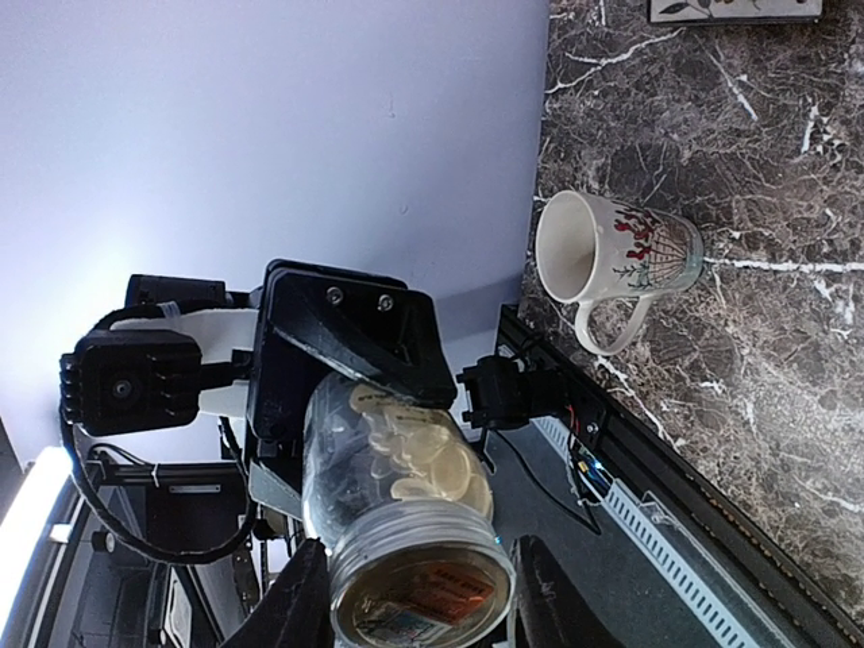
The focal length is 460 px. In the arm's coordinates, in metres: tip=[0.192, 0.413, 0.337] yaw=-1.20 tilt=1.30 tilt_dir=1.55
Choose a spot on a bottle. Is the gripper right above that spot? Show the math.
Bottle: at (397, 496)
Spot straight below the gripper: right of the image
Error right in the image ≈ -0.004 m
Error up in the image ≈ 0.014 m
Image right, in the arm's axes = (cos(yaw), sin(yaw)) = (cos(-1.20), sin(-1.20)) = (0.362, -0.932)
Image up, in the arm's axes = (-sin(yaw), cos(yaw)) = (0.932, 0.362)
Move = error right × image right + error up × image up = -0.004 × (0.362, -0.932) + 0.014 × (0.932, 0.362) = (0.012, 0.009) m
Goal = tip + move = (0.192, 0.413) + (0.012, 0.009) = (0.204, 0.422) m
Distance to move = √(0.012² + 0.009²) = 0.015 m
Lined up (within 0.02 m)? 0.015 < 0.02, so yes
